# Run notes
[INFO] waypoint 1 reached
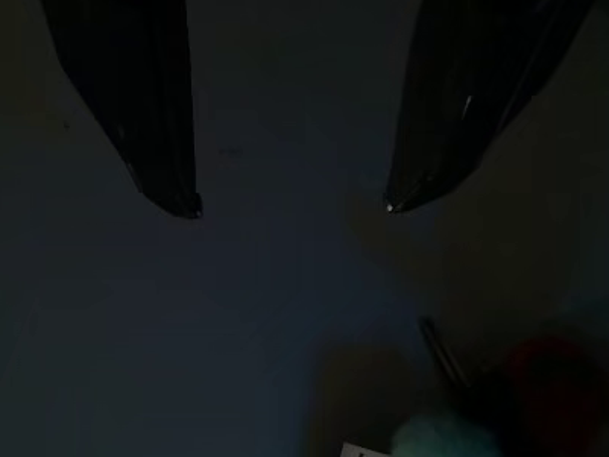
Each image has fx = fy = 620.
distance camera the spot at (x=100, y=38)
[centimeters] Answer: Roughly 6.9 cm from the viewpoint.
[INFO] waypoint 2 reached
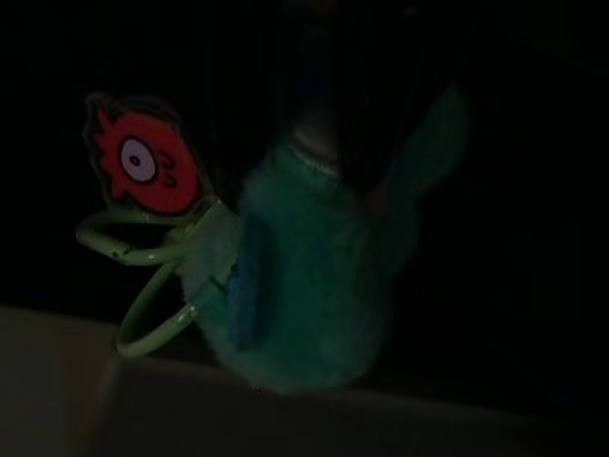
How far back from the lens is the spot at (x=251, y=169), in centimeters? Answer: The depth is 8.4 cm.
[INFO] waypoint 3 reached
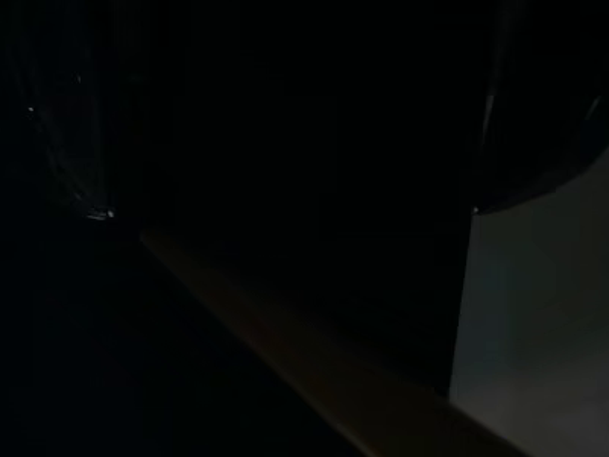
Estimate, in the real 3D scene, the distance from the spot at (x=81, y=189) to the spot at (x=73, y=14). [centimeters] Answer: Best guess: 2.6 cm.
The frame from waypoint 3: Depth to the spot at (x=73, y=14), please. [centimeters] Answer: Estimated at 6.8 cm.
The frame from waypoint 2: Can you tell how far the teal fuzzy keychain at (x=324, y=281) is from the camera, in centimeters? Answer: Roughly 8.9 cm.
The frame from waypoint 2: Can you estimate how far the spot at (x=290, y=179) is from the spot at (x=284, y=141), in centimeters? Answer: Close to 0.5 cm.
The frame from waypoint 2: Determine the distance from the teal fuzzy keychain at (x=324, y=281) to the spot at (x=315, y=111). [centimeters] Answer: Straight line: 2.5 cm.
